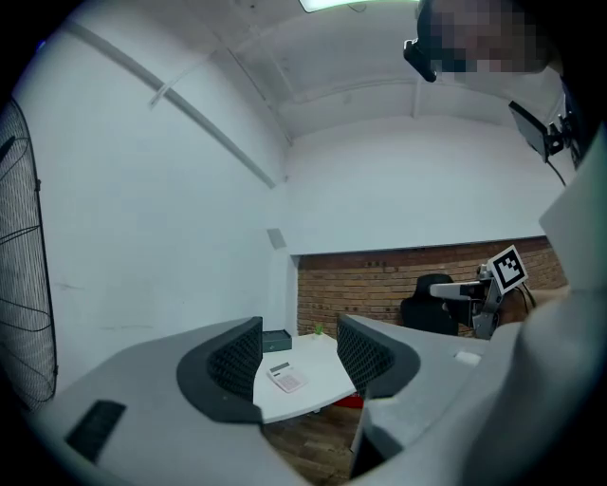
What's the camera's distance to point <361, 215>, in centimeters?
131.4 cm
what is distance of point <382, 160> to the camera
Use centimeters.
135.8 cm
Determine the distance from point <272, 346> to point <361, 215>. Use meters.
1.290 m
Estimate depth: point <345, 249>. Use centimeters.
129.9 cm
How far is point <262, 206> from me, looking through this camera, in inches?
55.2 in
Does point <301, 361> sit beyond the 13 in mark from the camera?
yes
